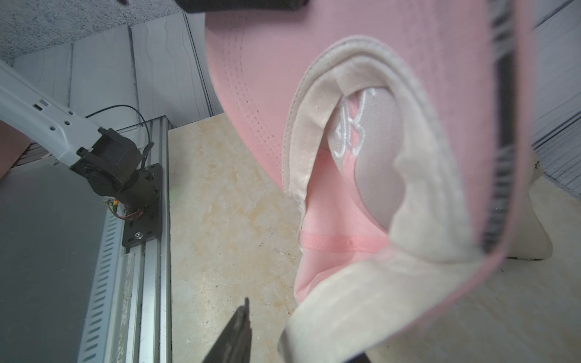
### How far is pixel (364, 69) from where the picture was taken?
~81 mm.

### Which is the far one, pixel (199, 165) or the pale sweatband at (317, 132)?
Pixel (199, 165).

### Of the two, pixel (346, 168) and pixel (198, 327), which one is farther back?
Pixel (198, 327).

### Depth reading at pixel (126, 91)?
~543 mm.

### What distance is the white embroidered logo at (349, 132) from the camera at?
~107 mm.

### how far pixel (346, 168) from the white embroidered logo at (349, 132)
~20 mm.

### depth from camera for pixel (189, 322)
~308 mm.

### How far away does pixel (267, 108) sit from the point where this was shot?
~145 mm.

